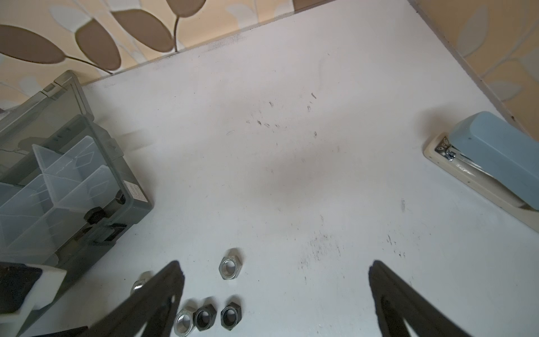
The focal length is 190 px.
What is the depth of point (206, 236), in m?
0.258
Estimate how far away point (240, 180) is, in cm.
27.9
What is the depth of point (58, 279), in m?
0.189
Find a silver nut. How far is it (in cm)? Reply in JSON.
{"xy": [231, 263], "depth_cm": 24.1}
